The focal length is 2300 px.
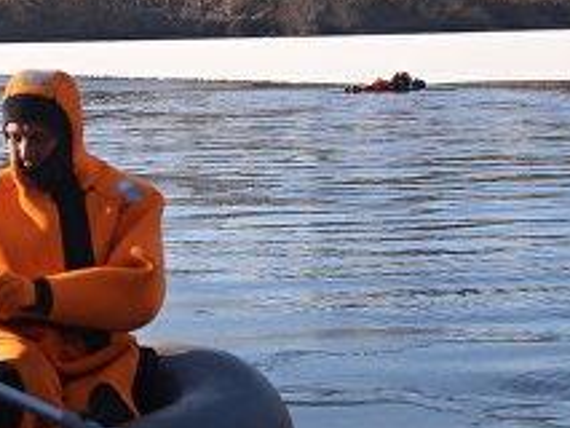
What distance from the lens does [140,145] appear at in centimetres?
1990

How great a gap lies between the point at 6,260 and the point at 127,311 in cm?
37

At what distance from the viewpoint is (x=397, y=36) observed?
4670cm

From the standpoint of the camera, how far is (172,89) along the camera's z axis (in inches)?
1167

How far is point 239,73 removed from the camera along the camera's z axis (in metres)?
32.6

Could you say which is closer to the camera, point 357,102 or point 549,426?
point 549,426

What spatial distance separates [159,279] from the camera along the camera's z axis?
636 cm

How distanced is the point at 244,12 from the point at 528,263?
128 feet

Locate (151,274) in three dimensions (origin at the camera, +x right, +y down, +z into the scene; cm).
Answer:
(-37, 17, 634)

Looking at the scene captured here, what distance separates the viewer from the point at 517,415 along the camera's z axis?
8.03 metres

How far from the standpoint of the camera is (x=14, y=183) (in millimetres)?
6393

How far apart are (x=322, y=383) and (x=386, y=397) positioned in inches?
13.0

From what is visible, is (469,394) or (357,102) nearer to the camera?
(469,394)

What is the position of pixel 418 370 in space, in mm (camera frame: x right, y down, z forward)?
(510, 597, 8806)

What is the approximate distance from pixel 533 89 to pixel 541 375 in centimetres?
1921

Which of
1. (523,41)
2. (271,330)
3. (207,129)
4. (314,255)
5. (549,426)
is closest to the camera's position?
(549,426)

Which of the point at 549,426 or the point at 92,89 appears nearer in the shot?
the point at 549,426

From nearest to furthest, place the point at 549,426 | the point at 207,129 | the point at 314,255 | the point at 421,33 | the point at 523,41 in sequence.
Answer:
the point at 549,426
the point at 314,255
the point at 207,129
the point at 523,41
the point at 421,33

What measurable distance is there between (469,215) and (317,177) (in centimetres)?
290

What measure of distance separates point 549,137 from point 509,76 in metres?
10.4

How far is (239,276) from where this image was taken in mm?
11063

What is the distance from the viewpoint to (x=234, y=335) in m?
9.45

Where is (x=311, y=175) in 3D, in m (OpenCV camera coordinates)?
(0.19, -0.28, 16.61)
